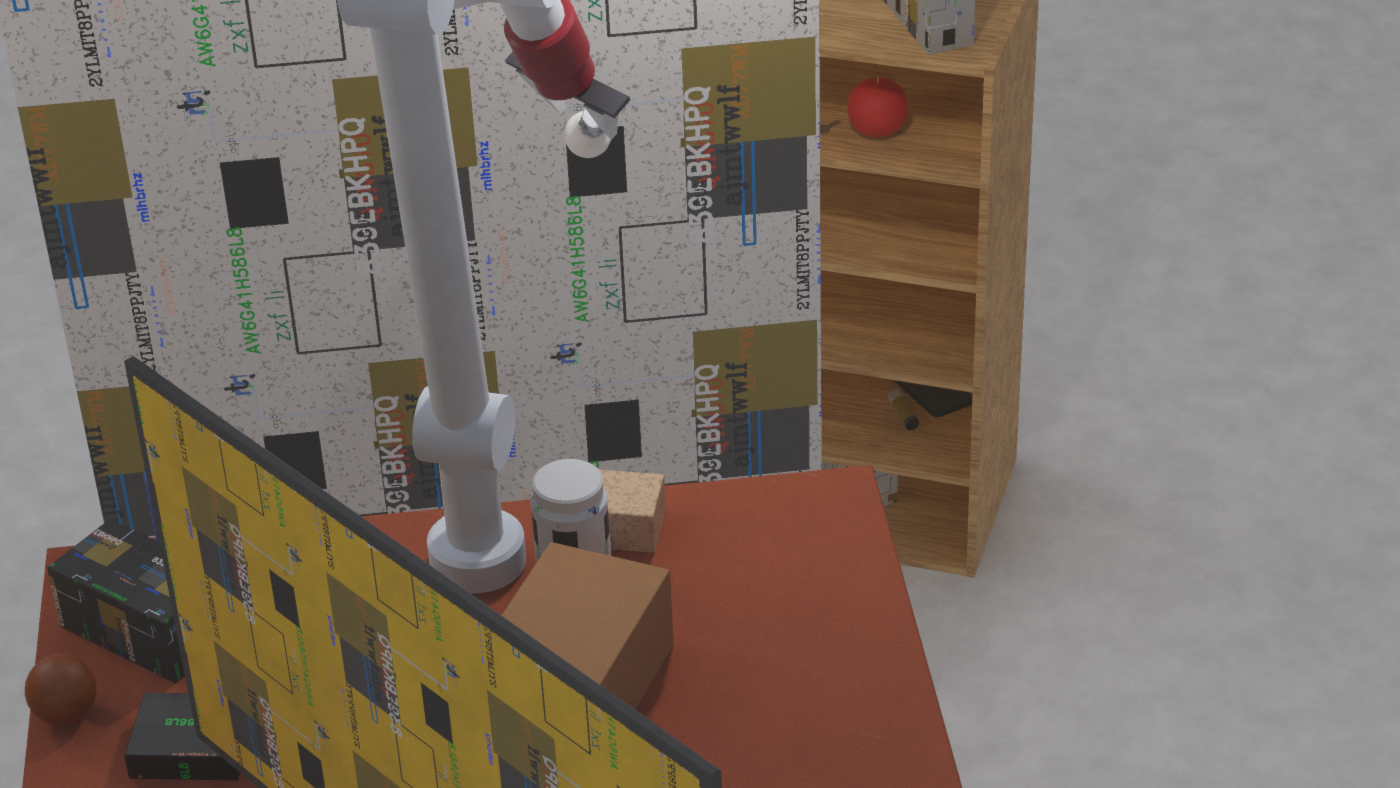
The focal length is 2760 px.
In camera coordinates, the box at x=119, y=598 has a depth of 2.25 m.
Looking at pixel x=865, y=264 and the bulb at x=585, y=136, what sits nearer the lens is the bulb at x=585, y=136.
distance from the box at x=119, y=598 to the jar at x=570, y=507 is roughly 0.37 m
For pixel x=1165, y=122 versus the jar at x=570, y=507, the deeper object is pixel x=1165, y=122.
Pixel x=454, y=364 and the ball at x=60, y=689 sit about 0.40 m from each other.
The distance of pixel x=17, y=755 from the bulb at x=585, y=136 is about 1.44 m.
From where the picture was taken, the ball at x=60, y=689 is about 2.19 m away.
